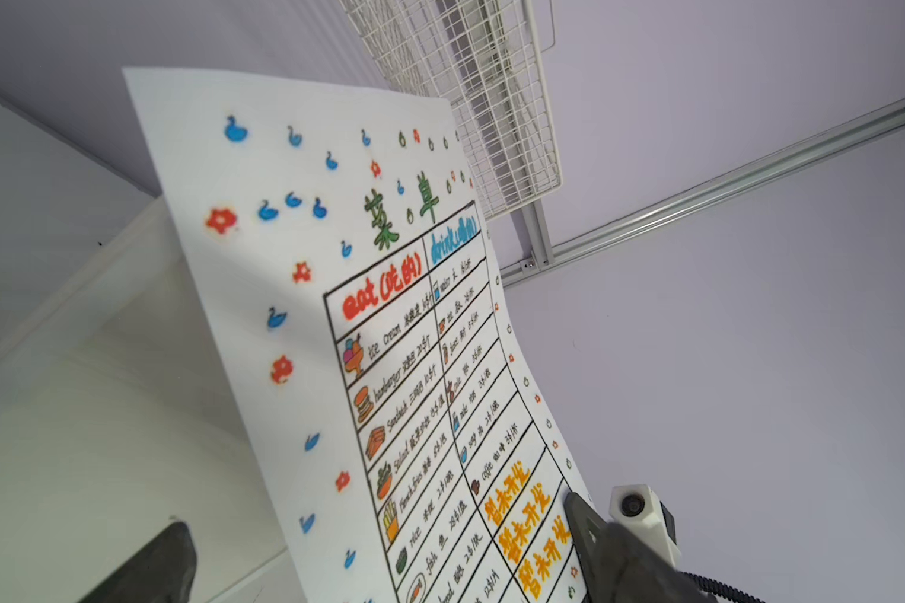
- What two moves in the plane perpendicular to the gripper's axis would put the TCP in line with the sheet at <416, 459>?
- 6 millimeters to the right, then 41 millimeters down.
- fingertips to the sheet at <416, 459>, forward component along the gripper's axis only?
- Approx. 67 millimeters.
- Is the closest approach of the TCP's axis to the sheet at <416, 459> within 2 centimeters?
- no
